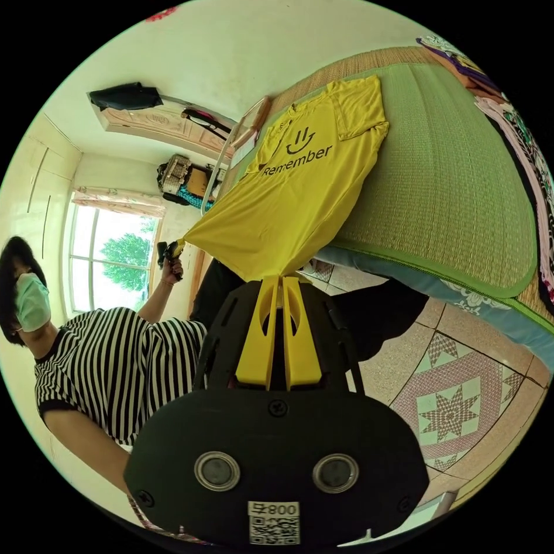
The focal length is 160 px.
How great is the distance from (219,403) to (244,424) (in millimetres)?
11

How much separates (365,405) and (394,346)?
0.992 metres

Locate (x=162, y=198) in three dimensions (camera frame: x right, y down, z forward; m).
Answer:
(-2.585, -1.797, 2.957)

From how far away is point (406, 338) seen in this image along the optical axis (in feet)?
2.256

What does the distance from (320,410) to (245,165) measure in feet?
4.345

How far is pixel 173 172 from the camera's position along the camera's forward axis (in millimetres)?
2208

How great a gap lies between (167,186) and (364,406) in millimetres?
3534

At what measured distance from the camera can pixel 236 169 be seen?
3.783ft

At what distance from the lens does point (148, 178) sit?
2615 millimetres

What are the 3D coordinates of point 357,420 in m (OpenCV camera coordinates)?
(0.027, 0.049, 0.038)

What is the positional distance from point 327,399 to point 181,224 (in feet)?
14.174

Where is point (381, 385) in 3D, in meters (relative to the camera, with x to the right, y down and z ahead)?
(0.618, 0.642, 0.722)

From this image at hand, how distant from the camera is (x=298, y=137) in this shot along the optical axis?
1.868 feet

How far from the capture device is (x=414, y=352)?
24.69 inches

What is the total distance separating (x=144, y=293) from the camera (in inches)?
134.86

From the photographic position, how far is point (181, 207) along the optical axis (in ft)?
10.837

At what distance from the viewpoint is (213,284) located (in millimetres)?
757
